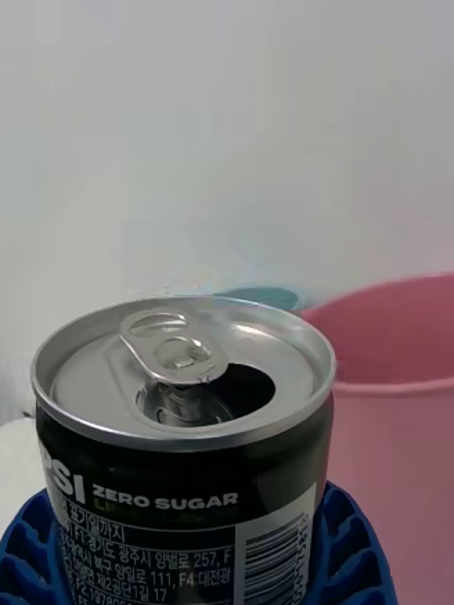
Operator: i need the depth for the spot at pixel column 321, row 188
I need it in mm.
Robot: 418 millimetres
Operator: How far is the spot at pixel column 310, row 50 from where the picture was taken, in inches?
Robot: 15.1 inches
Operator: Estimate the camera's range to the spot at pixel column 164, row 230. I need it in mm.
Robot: 546 millimetres
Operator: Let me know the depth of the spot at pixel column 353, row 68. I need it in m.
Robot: 0.371 metres
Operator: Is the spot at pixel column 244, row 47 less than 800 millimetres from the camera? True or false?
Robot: true
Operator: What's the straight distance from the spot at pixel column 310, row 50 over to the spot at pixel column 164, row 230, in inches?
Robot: 8.9 inches
